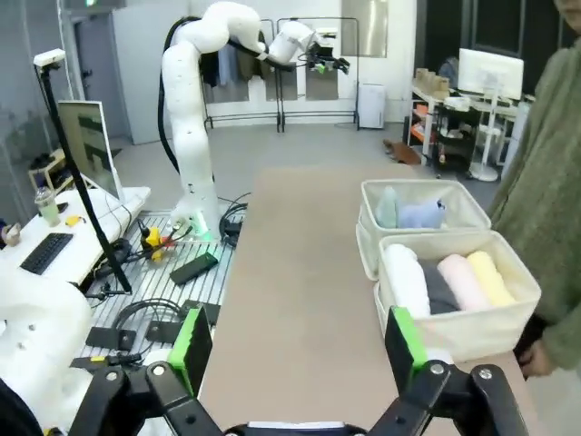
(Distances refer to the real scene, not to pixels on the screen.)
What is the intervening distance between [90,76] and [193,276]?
3864 mm

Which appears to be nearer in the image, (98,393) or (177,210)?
(98,393)

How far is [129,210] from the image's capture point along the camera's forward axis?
3.872ft

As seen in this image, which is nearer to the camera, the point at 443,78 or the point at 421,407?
the point at 421,407

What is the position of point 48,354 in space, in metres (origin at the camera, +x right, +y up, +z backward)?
(-0.314, -0.167, -0.320)

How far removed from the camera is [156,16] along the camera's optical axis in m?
3.152

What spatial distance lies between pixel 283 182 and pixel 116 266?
2.032ft

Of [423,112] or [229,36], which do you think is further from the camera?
[423,112]

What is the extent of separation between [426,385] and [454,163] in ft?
11.251

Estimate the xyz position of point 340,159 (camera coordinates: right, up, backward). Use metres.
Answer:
(0.532, 0.708, -3.441)

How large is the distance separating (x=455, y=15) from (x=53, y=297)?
4.583m

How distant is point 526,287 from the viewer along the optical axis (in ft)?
1.653

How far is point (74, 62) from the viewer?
2776mm

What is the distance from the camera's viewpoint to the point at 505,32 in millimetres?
3002

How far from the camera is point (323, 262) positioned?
2.563 feet

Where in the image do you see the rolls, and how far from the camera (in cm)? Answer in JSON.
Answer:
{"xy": [438, 279], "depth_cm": 60.2}

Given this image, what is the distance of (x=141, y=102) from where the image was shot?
12.365 ft

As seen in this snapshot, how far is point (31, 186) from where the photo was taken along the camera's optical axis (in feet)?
7.319
